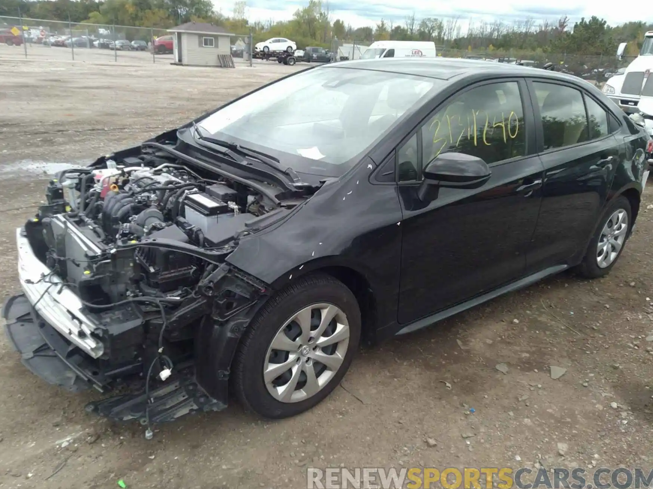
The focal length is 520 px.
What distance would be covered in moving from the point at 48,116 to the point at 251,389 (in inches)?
426

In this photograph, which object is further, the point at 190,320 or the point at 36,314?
the point at 36,314

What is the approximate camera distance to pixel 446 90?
125 inches

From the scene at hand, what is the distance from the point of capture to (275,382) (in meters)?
2.75

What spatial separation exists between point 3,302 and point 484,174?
3.41 meters

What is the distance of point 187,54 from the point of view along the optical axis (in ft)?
111

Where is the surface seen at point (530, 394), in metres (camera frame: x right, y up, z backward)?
(1.27, -0.93, -3.28)

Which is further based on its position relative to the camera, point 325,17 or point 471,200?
point 325,17

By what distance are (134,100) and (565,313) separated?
44.9ft

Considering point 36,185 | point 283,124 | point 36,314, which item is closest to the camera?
point 36,314

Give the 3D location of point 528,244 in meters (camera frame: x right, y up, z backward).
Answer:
(1.45, 0.00, -3.80)

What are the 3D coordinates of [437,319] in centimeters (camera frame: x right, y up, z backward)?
(71, -48, -336)

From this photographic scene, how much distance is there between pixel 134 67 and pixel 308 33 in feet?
153

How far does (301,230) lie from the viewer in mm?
2582

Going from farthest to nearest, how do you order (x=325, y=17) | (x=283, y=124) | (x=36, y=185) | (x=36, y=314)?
(x=325, y=17), (x=36, y=185), (x=283, y=124), (x=36, y=314)

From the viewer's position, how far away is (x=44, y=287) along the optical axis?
9.16 feet

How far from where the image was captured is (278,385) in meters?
2.75

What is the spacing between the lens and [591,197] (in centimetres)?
416

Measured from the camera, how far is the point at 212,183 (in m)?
3.22

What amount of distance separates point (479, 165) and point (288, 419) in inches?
68.5

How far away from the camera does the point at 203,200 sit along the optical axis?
2857mm

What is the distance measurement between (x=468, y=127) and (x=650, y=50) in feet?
36.9
